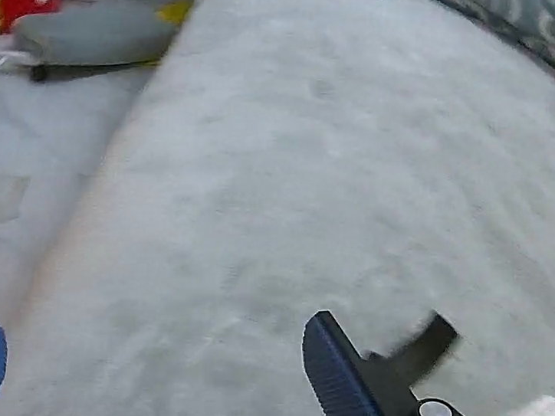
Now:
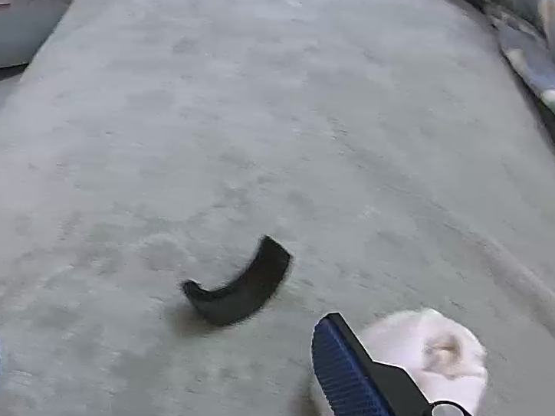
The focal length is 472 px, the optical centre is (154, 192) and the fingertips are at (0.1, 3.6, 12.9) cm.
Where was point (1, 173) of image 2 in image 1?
[150, 199]
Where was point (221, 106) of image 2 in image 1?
[367, 159]
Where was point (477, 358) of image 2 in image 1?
out of view
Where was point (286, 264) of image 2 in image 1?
[449, 341]
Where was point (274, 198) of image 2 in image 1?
[423, 267]
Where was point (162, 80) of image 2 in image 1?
[306, 121]
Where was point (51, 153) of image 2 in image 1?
[205, 185]
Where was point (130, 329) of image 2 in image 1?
[305, 393]
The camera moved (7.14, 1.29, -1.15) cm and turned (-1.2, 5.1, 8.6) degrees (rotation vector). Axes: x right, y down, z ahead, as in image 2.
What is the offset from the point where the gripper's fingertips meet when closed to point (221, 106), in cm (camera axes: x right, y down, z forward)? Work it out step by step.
Same point in image 1: (367, 159)
Lens distortion: too large to triangulate
Depth by eye ≈ 34.0 cm
Right of the camera ≈ 4.9 cm
Down from the camera ≈ -6.4 cm
Offset = (right, down, depth) - fingertips = (4.9, -6.4, 34.0) - (0.1, 3.6, 12.9) = (4.8, -10.0, 21.1) cm
Is that point where the fingertips would close? no
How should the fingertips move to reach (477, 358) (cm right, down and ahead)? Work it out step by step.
Same point in image 1: out of view, so can't triangulate
Depth by eye ≈ 13.9 cm
Right of the camera ≈ 12.3 cm
Down from the camera ≈ 6.3 cm
Offset = (right, down, depth) - fingertips = (12.3, 6.3, 13.9) - (0.1, 3.6, 12.9) = (12.2, 2.7, 1.0) cm
Is that point where the fingertips would close? no
